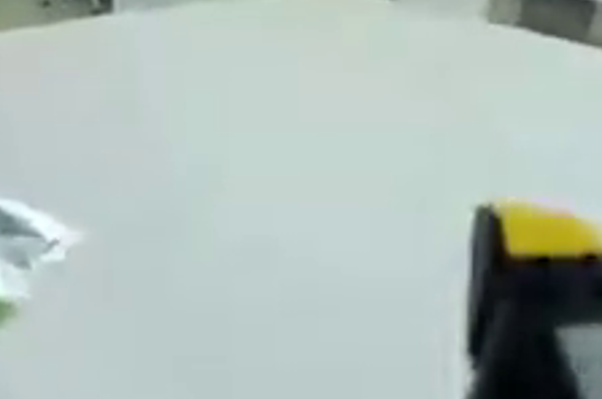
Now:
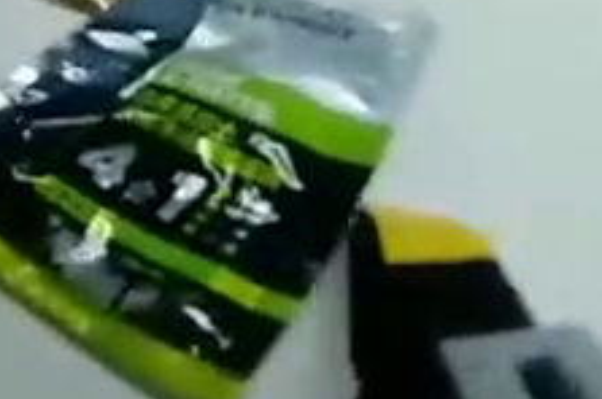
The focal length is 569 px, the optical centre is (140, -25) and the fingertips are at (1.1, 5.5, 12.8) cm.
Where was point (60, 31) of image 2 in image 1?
out of view
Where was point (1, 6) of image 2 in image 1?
out of view
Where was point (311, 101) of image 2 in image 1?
out of view
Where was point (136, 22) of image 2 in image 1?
out of view
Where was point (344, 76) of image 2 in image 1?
out of view
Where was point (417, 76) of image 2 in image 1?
[54, 273]
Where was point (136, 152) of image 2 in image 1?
out of view
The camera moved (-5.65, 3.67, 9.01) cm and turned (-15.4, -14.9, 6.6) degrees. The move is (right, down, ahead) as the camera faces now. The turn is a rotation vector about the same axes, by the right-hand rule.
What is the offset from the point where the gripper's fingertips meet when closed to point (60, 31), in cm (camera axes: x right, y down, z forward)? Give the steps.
In image 1: out of view, so can't triangulate
Depth: about 22.4 cm
Right of the camera = (x - centre x) * depth / focal length = (60 - 140) * 22.4 / 569 = -3.1 cm
Down from the camera = (y - centre y) * depth / focal length = (31 - (-25)) * 22.4 / 569 = 2.2 cm
From the fingertips = (right, down, depth) - fingertips = (-3.1, 2.2, 22.4) - (1.1, 5.5, 12.8) = (-4.2, -3.3, 9.6) cm
Between the fingers? no
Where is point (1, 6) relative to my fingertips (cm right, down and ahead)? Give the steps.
In image 1: out of view, so can't triangulate
Depth: about 24.7 cm
Right of the camera: about -6.2 cm
Down from the camera: about 1.4 cm
From the fingertips = (right, down, depth) - fingertips = (-6.2, 1.4, 24.7) - (1.1, 5.5, 12.8) = (-7.3, -4.1, 11.9) cm
Between the fingers? no
